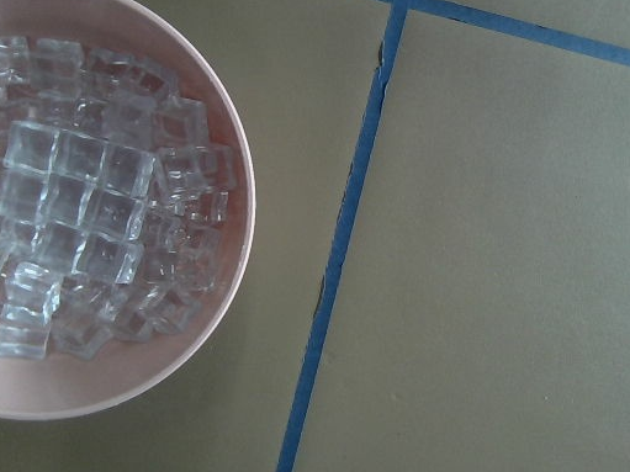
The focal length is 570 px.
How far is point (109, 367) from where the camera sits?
302mm

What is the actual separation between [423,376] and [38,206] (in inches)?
9.54

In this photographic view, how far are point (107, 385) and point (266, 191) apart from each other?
0.141m

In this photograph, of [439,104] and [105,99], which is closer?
[105,99]

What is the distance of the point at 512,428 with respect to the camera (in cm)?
36.0

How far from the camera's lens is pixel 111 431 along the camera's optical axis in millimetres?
366

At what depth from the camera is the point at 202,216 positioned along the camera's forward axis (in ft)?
1.002

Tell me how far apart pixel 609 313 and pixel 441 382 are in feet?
0.379

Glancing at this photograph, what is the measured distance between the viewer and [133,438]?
1.201 feet

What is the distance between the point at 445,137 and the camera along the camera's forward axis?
349 mm

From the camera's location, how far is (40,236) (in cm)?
30.6

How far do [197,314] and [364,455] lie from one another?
149 millimetres

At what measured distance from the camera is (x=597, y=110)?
345mm

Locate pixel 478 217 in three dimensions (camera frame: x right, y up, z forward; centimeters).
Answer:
(10.3, 1.2, 35.2)

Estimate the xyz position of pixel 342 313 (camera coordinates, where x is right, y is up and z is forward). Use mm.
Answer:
(17, -49, 358)

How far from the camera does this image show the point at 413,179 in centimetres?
35.1

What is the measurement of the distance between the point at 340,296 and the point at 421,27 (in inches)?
6.83

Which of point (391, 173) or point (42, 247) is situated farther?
point (391, 173)

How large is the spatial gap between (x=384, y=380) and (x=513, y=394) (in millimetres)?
83

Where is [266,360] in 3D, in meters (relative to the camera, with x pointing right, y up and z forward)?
(-0.030, -0.078, 0.361)

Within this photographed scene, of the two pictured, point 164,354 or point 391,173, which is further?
point 391,173
